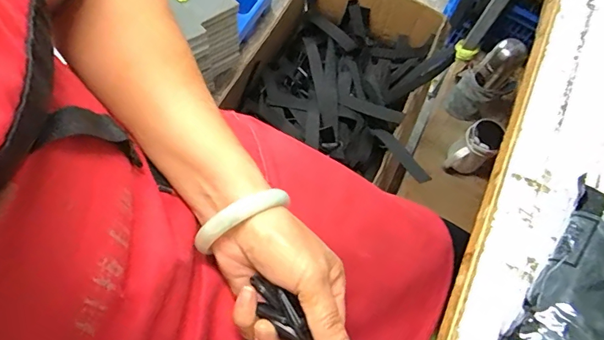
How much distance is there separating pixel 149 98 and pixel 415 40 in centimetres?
77.3

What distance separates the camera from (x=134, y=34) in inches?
11.96

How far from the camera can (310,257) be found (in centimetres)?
27.0

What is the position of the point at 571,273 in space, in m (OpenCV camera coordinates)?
(0.189, 0.072, 0.309)

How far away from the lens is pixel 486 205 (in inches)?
14.56

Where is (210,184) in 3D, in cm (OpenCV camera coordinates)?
(-6.2, 0.9, 29.6)

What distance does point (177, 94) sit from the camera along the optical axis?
0.990 feet

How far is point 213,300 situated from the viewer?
312 mm

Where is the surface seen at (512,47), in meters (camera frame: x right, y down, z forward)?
(0.408, -0.238, 0.851)

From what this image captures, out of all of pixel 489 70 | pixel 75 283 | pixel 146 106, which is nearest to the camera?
pixel 75 283

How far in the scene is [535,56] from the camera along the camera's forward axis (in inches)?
17.03

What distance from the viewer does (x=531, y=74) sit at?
424 mm

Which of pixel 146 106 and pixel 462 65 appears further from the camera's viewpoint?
pixel 462 65

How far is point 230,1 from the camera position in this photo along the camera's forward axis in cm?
92.9

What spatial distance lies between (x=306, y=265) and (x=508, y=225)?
0.626ft

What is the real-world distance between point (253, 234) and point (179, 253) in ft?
0.16

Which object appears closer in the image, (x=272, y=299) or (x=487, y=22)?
(x=272, y=299)

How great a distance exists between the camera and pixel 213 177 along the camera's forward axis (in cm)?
29.4

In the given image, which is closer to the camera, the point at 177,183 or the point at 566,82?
the point at 177,183

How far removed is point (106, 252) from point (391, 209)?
0.27m

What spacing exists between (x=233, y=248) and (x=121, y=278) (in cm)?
7.5

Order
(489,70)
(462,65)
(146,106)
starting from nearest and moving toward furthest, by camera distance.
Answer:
(146,106) < (489,70) < (462,65)

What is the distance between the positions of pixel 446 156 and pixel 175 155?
0.81 metres
